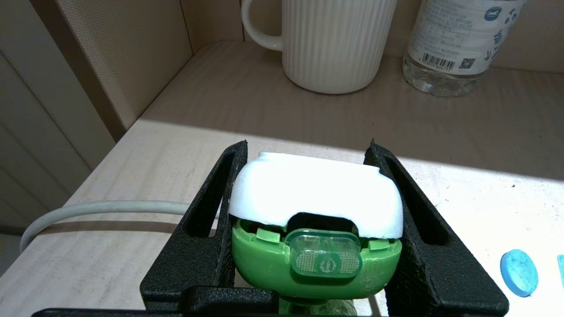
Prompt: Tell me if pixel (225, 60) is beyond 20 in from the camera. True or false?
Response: false

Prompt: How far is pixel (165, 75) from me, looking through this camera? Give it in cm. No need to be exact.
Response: approximately 26 cm

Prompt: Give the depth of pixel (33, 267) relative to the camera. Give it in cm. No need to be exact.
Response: approximately 15 cm

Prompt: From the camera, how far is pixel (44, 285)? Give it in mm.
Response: approximately 144 mm

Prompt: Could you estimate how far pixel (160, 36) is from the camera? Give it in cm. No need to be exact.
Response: approximately 25 cm

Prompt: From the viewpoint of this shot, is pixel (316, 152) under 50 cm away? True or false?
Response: true

